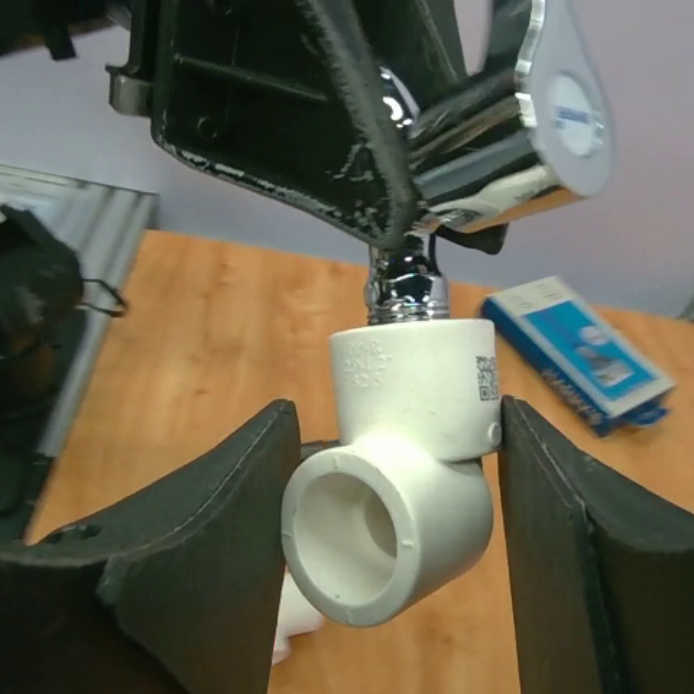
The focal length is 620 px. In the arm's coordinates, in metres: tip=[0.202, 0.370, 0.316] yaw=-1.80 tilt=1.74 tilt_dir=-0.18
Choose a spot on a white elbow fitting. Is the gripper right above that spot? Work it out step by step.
White elbow fitting: at (405, 448)
Going straight down, the gripper lands at: (372, 418)
Error right in the image ≈ 0.004 m
Error up in the image ≈ -0.022 m
Image right, in the arm's axes = (cos(yaw), sin(yaw)) = (cos(-1.80), sin(-1.80)) = (-0.227, -0.974)
Image up, in the arm's axes = (-sin(yaw), cos(yaw)) = (0.974, -0.227)
Move = error right × image right + error up × image up = 0.004 × (-0.227, -0.974) + (-0.022) × (0.974, -0.227) = (-0.022, 0.001) m
Target = tip + move = (0.202, 0.370) + (-0.022, 0.001) = (0.180, 0.371) m
Distance to move = √((-0.022)² + 0.001²) = 0.022 m
Lined up (within 0.02 m)? 0.022 ≥ 0.02, so no
